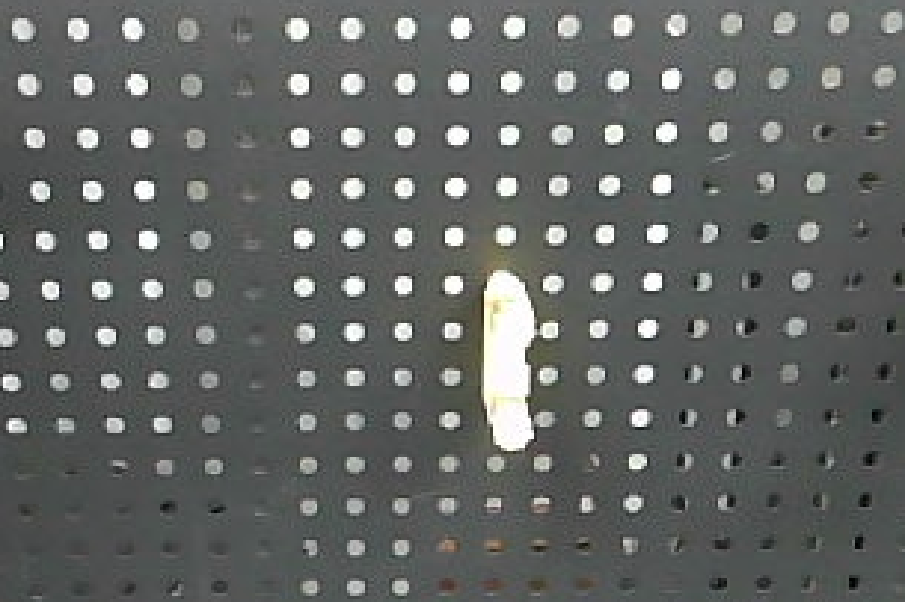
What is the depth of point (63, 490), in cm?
49.0
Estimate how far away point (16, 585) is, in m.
0.505
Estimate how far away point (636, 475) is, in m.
0.490
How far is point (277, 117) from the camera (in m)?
0.436
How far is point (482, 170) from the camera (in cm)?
44.6
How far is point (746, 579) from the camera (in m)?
0.507
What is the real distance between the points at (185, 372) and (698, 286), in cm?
16.6
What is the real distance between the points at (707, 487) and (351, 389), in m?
0.125
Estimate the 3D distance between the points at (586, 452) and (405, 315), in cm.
7.7
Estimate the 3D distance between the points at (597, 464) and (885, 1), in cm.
16.5
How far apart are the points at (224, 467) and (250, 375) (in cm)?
3.4
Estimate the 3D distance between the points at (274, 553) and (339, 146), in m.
0.142
